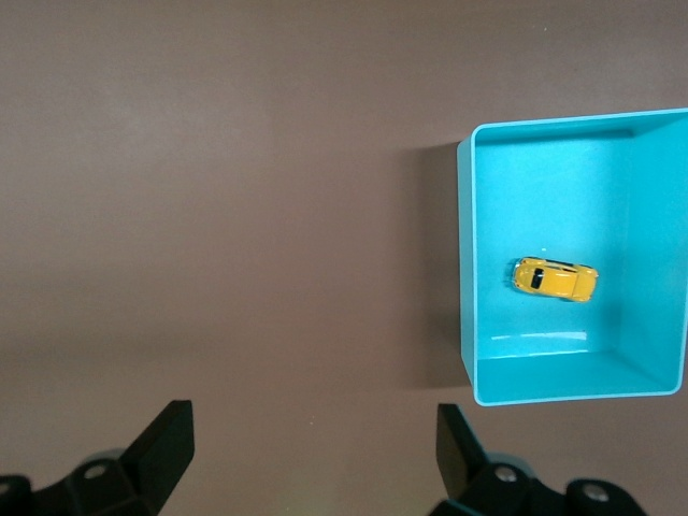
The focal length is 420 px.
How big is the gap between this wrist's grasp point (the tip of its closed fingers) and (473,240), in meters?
0.344

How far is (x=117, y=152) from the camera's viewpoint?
0.533 m

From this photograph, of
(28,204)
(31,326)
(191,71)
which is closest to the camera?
(191,71)

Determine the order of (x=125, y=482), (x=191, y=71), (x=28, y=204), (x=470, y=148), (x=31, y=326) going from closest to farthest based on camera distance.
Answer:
(x=125, y=482) < (x=470, y=148) < (x=191, y=71) < (x=28, y=204) < (x=31, y=326)

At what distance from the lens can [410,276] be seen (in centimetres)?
56.5

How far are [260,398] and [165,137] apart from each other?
0.384 m

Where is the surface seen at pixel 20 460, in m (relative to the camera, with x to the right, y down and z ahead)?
(-0.504, 0.311, 0.639)

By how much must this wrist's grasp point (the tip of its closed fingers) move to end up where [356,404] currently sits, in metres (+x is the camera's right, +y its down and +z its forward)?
(0.025, 0.153, 0.445)

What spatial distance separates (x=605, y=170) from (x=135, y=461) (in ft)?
1.961

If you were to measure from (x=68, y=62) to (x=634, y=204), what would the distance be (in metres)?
0.740

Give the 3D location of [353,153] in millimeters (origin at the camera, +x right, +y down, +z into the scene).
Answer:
(8, -136, 530)

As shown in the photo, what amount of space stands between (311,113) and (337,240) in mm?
164

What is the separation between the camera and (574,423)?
24.02 inches

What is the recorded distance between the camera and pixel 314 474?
2.087 ft

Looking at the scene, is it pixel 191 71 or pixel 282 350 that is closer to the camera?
pixel 191 71

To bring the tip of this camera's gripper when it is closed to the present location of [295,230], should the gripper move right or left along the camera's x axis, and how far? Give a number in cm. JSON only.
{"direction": "left", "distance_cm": 5.8}

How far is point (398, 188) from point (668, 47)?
0.362 metres

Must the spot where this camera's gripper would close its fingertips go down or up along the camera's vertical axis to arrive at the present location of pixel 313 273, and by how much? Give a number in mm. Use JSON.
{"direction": "up", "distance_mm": 41}

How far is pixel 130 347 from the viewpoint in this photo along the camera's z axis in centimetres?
59.4

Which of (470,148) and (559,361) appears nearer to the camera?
(470,148)

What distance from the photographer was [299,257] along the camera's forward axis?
56.1cm

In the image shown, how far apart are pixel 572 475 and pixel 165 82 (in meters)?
0.803

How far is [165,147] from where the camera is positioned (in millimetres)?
531

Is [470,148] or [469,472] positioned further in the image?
[470,148]

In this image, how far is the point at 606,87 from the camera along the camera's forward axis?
20.00 inches

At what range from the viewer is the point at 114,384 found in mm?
607

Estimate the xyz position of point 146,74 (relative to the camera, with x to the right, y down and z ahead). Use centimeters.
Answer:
(-24.8, -23.0, 51.2)
